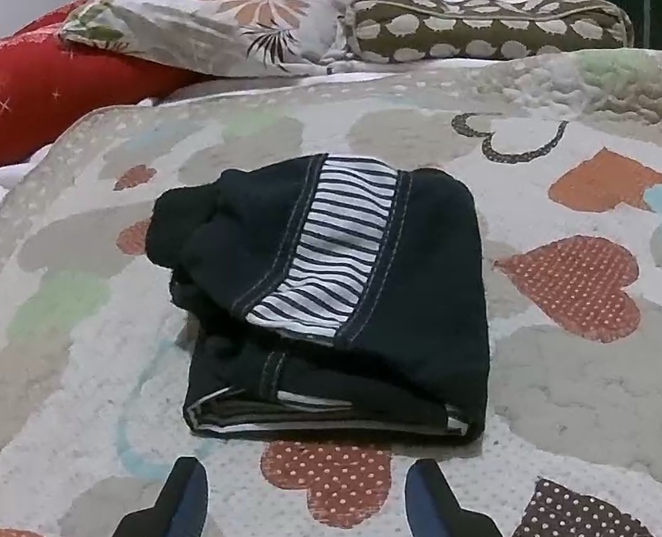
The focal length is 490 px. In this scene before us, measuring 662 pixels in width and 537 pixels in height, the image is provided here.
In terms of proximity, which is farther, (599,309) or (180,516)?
(599,309)

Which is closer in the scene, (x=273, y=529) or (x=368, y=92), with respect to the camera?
(x=273, y=529)

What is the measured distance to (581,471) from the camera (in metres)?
0.177

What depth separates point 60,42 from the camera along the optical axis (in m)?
0.606

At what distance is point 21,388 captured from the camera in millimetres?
259

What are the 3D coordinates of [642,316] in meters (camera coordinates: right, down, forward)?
(0.179, 0.021, 0.237)

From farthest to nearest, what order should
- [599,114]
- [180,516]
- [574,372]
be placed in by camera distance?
[599,114] > [574,372] > [180,516]

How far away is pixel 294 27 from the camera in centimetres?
66.8

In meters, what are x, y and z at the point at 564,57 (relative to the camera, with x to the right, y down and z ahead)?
(0.254, -0.240, 0.456)

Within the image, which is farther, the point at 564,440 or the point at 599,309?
the point at 599,309

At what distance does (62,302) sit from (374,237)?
0.792 ft

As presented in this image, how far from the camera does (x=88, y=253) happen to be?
37.1 cm

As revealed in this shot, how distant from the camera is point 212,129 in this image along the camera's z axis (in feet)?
1.690

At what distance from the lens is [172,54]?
65.3cm

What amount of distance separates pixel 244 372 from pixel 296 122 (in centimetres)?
34.1

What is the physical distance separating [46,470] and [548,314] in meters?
0.286

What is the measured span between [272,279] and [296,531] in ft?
0.360

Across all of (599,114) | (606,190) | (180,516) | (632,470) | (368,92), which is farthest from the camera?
(368,92)

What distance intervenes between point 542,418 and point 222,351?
15.1cm

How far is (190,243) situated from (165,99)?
58.0 centimetres

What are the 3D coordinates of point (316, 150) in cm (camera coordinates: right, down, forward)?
(-1.2, -10.8, 43.8)

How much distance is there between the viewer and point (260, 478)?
19.8cm

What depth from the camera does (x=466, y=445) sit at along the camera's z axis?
0.649 ft
